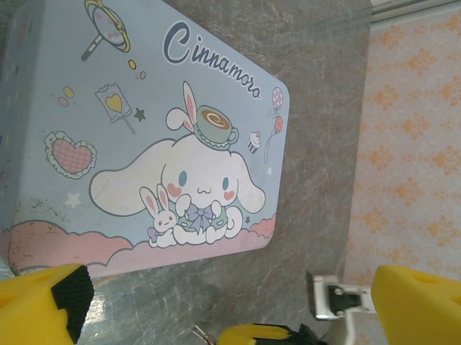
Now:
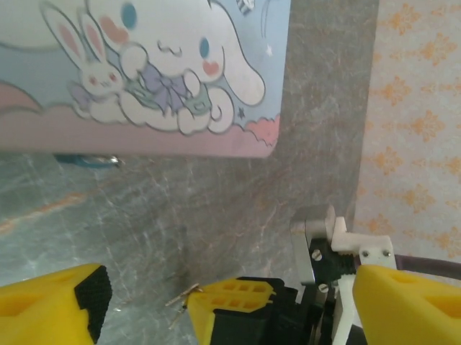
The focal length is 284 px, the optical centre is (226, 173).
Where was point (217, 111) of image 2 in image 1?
[231, 223]
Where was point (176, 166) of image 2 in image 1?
hidden
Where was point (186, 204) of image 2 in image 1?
[197, 272]
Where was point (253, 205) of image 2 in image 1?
[252, 269]
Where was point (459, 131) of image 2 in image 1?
[436, 199]
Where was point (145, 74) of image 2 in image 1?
[189, 211]
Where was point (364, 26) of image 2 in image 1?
[352, 105]
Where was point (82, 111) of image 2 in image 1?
[153, 243]
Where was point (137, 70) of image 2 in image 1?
[184, 210]
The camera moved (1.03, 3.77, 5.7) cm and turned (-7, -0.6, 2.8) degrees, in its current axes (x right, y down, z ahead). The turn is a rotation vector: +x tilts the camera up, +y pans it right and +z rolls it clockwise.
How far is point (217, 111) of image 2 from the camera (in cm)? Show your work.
Same point in image 1: (231, 223)
Lens distortion: small
Corrected for the turn = (231, 223) rotated by (7, 0.6, -2.8) degrees = (235, 187)
Shift in y = 187 - 111 = 76 px
Pixels from centre = 187 - 173 = 14 px
Depth = (focal length × move down - pixels from centre × move ahead) / shift = (284 × 3.77 - 14 × 5.7) / 76 = (1070.68 - 79.8) / 76 = 990.88 / 76 = 13.0 cm
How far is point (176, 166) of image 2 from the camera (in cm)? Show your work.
Same point in image 1: hidden, so can't triangulate
Depth ≈ 21.1 cm
